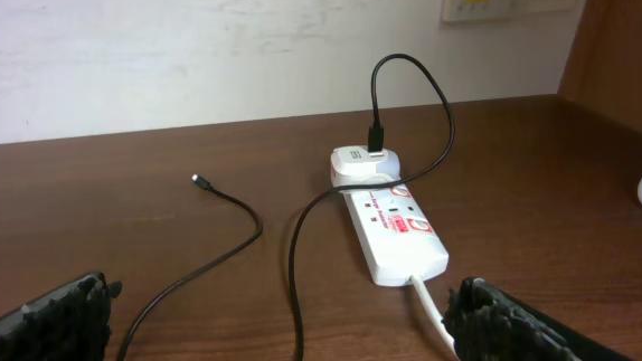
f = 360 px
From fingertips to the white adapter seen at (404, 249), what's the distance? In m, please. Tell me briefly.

My estimate: 0.234 meters.

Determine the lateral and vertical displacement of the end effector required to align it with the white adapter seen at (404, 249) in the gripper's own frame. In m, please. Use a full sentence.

Move the gripper 0.098 meters to the right and 0.124 meters down.

